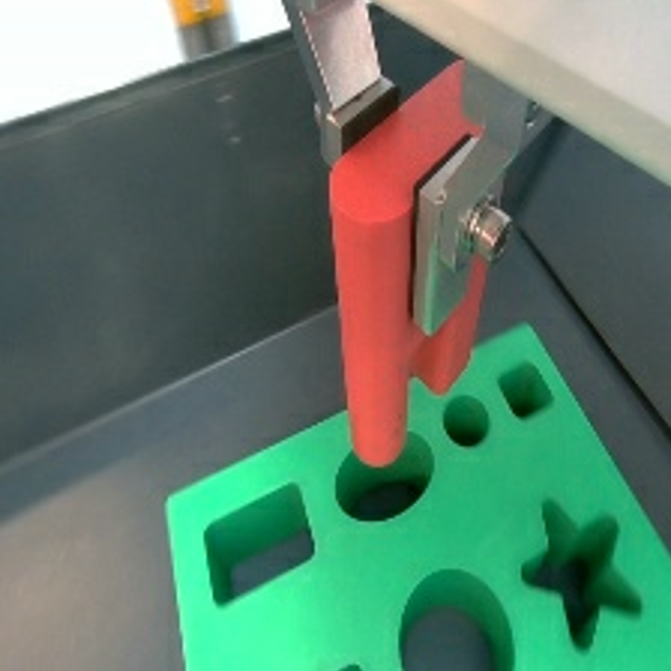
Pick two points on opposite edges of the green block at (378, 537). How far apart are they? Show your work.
Real size ≈ 24.8 cm
Opposite edges: (172, 537), (657, 537)
Size in the image = 657 − 172 = 485 px
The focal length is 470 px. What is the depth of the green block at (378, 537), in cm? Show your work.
Distance from the camera = focal length × real size ÷ size in the image = 470 × 24.8 ÷ 485 = 24.0 cm
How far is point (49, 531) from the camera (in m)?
0.297
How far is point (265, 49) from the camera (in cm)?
28.0
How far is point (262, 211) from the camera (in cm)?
31.9
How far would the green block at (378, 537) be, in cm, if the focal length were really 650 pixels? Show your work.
Distance from the camera = focal length × real size ÷ size in the image = 650 × 24.8 ÷ 485 = 33.2 cm
